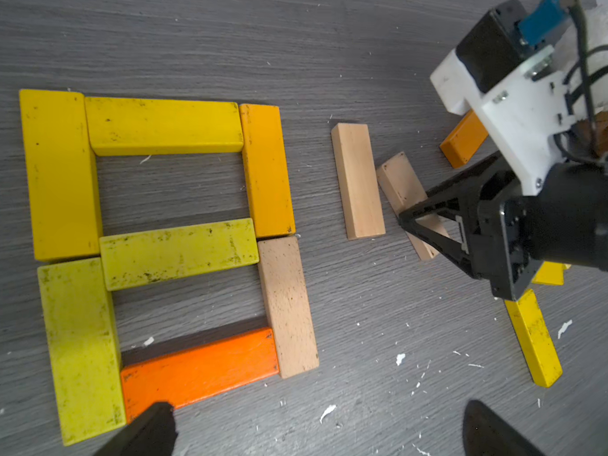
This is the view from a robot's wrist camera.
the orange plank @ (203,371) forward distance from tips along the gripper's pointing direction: 0.070 meters
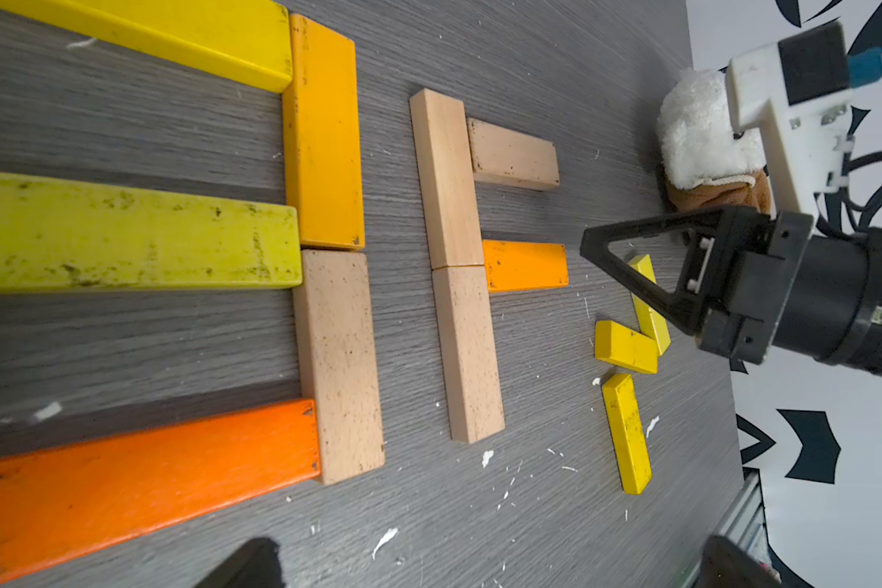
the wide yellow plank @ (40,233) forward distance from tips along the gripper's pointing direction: 0.056 meters
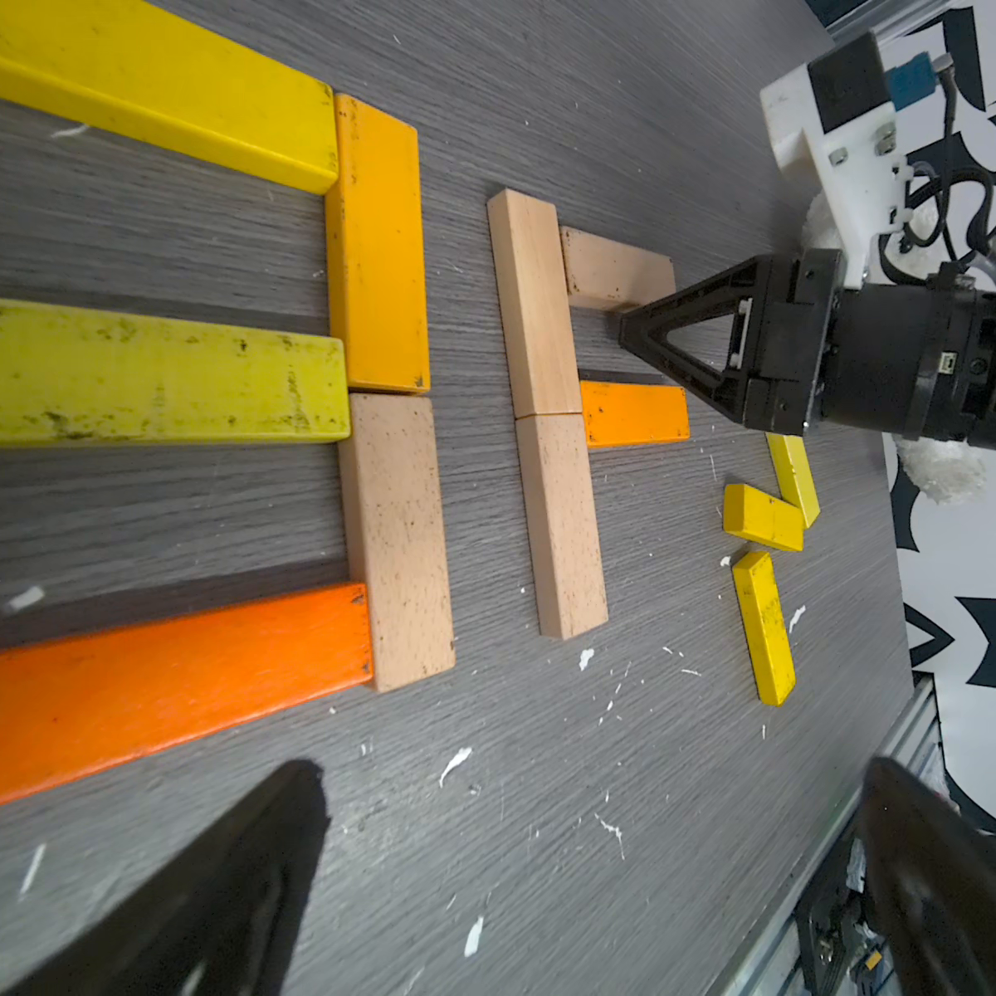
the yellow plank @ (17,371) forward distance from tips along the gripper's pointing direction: 0.056 meters
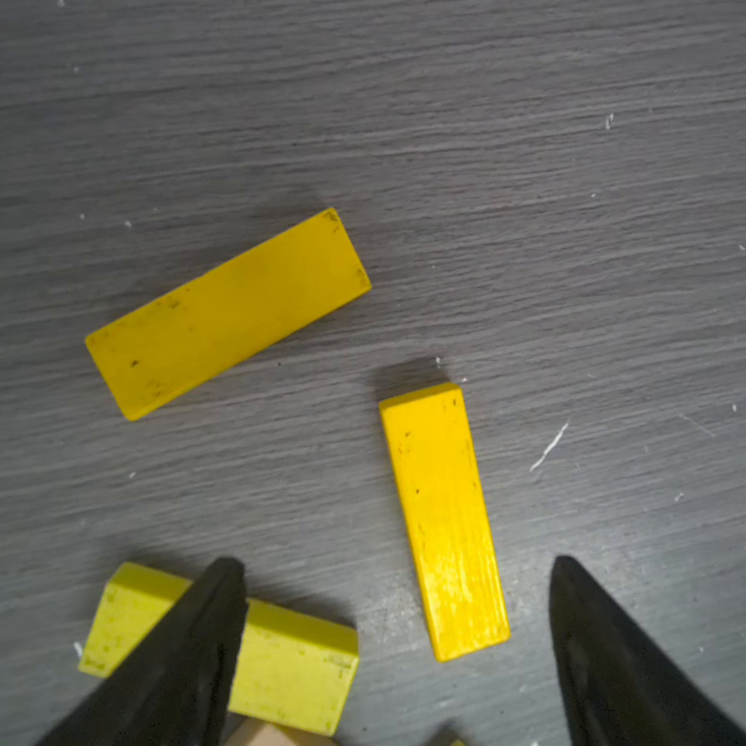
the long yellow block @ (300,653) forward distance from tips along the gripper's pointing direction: 0.029 meters
